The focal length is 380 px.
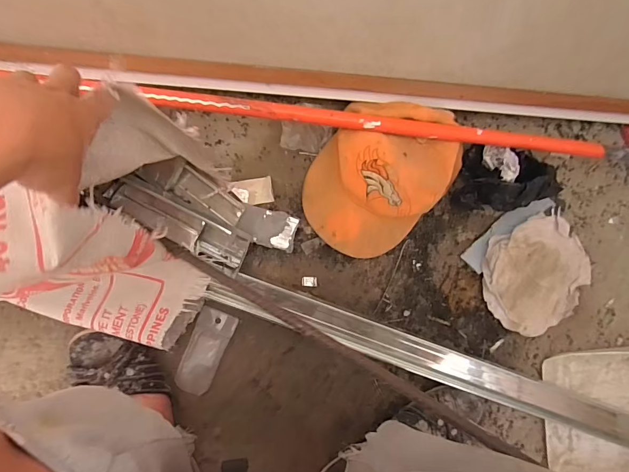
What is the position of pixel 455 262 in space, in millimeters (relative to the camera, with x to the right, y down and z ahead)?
(221, 42, 584)

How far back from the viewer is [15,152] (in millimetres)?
202

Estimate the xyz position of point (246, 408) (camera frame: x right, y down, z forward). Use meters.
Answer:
(-0.099, 0.254, 0.558)

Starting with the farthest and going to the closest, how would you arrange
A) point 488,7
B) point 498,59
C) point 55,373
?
point 55,373 → point 498,59 → point 488,7

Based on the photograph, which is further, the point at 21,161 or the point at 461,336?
the point at 461,336

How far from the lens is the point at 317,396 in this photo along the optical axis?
1.851 feet

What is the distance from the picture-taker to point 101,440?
0.823 ft

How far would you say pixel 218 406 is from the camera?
1.815ft

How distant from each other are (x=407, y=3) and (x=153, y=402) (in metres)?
0.581

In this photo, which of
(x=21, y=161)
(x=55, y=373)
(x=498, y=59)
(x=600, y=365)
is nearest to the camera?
(x=21, y=161)

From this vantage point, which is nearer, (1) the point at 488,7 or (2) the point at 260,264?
(1) the point at 488,7

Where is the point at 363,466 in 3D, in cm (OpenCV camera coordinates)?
(6.5, 30.5, 49.5)

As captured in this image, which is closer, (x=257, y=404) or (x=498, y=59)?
(x=498, y=59)

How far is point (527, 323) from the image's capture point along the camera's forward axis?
57.3cm

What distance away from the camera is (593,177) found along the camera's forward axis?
23.30 inches

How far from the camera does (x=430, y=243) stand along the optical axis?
58.4cm

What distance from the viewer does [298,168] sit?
564 mm

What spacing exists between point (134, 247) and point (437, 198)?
0.381m

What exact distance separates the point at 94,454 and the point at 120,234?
18.2cm

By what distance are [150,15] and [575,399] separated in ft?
2.618

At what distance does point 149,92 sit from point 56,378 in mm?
407

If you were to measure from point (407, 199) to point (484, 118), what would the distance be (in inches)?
7.88

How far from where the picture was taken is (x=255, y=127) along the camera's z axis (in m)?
0.553
